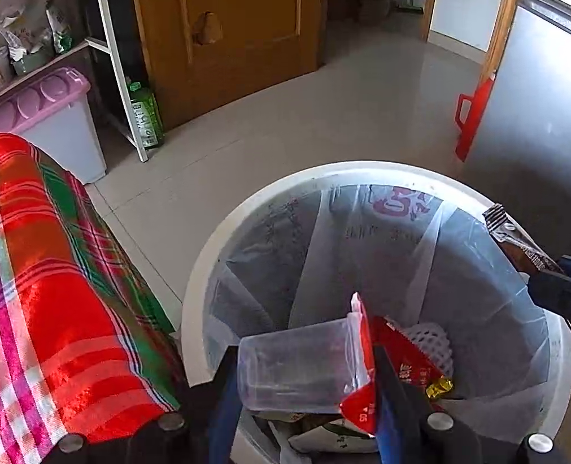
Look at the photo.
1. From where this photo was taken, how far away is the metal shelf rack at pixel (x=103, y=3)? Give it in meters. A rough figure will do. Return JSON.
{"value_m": 0.64}
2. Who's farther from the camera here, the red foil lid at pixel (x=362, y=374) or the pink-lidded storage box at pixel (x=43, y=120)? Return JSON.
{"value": "pink-lidded storage box"}
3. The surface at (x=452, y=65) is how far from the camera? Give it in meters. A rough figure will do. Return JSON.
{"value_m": 1.74}
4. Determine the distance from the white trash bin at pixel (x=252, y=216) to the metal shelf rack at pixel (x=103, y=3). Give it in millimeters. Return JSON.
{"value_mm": 823}
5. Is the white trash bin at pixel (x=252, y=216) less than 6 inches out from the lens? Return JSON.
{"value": false}
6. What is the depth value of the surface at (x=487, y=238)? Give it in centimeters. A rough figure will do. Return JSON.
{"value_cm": 23}
